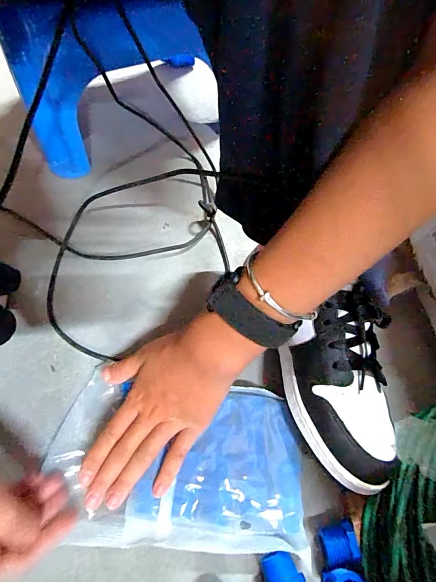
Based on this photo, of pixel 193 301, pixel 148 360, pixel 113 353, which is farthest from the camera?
pixel 193 301

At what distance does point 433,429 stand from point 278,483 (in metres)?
0.133

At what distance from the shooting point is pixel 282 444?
0.301 m

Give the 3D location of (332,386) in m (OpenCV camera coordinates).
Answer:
(0.093, 0.078, 0.274)

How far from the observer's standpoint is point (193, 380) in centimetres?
25.8

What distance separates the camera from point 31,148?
519 millimetres

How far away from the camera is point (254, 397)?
319 mm

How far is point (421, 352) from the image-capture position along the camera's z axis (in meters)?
0.377

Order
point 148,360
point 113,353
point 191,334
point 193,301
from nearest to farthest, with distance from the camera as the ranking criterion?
1. point 191,334
2. point 148,360
3. point 113,353
4. point 193,301

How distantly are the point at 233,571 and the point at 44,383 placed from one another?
0.243 metres

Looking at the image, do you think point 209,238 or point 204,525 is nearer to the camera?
point 204,525

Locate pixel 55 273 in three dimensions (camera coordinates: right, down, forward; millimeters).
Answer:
(-192, -20, 398)

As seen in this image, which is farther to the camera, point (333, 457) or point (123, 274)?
point (123, 274)

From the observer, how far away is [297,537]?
0.895 feet

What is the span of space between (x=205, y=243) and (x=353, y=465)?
291mm

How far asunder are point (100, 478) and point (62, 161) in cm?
40.9

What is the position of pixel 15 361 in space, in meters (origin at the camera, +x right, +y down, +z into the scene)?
(-0.211, 0.074, 0.353)

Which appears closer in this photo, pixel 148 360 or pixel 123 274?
pixel 148 360

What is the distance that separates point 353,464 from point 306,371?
0.077 meters

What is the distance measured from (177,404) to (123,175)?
38.8 centimetres

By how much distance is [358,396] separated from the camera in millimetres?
281

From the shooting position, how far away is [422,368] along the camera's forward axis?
0.372 meters

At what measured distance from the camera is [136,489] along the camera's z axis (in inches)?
10.94
